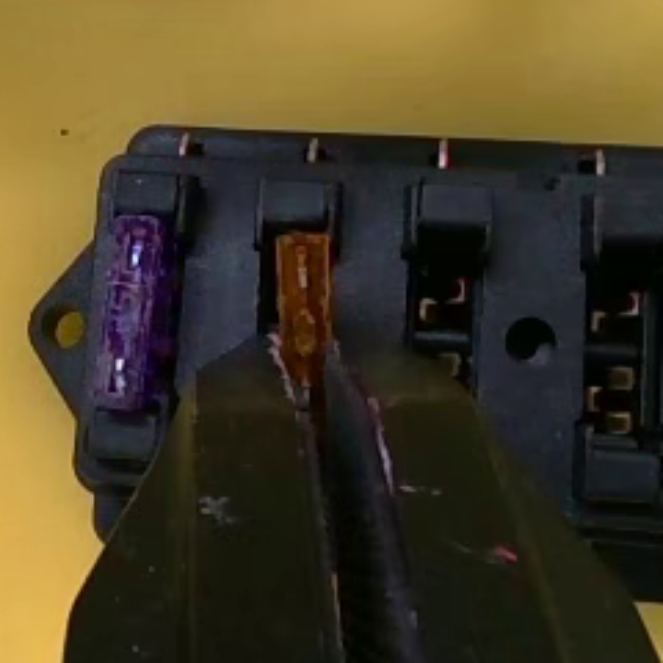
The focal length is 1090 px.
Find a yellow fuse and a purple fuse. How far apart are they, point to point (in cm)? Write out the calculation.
Yellow fuse: at (302, 255), depth ≈ 10.8 cm
Purple fuse: at (136, 346), depth ≈ 10.9 cm
Difference across the image ≈ 1.9 cm
Depth difference = 10.9 - 10.8 = 0.1 cm
Total distance = √(difference across the image² + depth difference²) = √(1.9² + 0.1²) = 1.9 cm
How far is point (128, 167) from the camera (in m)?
0.115
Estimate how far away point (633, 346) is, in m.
0.106
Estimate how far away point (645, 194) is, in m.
0.105
